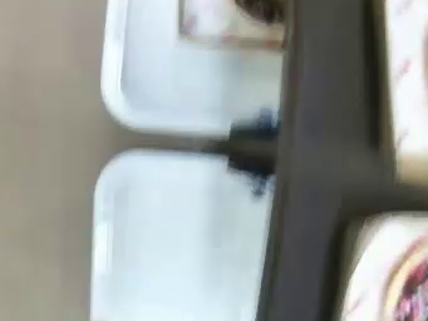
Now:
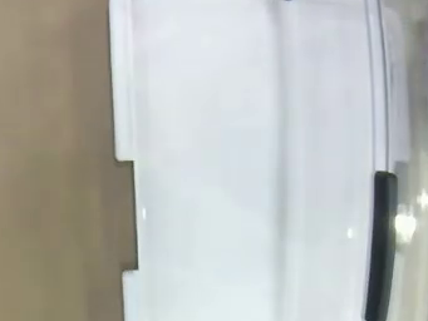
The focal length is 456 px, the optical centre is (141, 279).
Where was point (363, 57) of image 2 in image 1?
hidden
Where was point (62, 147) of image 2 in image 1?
[49, 296]
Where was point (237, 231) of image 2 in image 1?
out of view
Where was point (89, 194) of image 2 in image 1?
out of view
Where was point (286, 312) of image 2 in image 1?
out of view
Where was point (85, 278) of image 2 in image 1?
out of view
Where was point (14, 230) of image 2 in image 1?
out of view
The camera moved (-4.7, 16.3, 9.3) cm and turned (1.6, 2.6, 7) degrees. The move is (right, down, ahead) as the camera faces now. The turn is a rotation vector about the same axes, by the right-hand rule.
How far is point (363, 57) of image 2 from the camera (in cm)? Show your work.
In image 1: hidden, so can't triangulate
Depth by eye ~ 39.6 cm
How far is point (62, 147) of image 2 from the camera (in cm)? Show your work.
In image 1: (49, 296)
Lens distortion: too large to triangulate
Depth by eye ~ 38.8 cm
